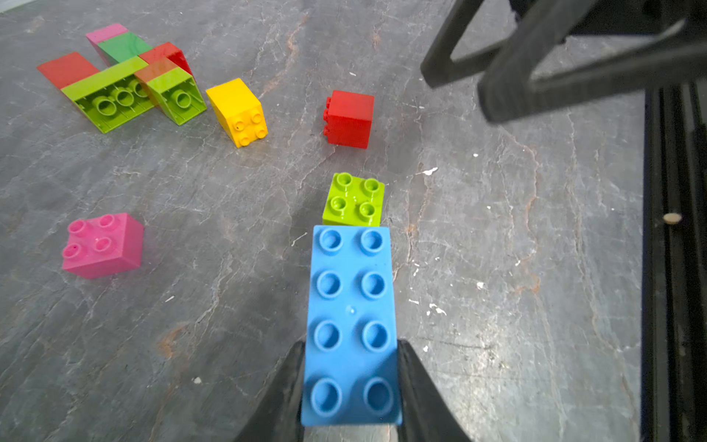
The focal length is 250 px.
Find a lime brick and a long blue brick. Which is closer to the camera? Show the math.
Lime brick: at (354, 199), depth ≈ 14.3 cm
Long blue brick: at (350, 325), depth ≈ 8.7 cm
Depths: 8.7 < 14.3
Answer: long blue brick
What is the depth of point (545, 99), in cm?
8.5
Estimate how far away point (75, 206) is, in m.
0.189
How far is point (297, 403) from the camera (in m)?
0.073
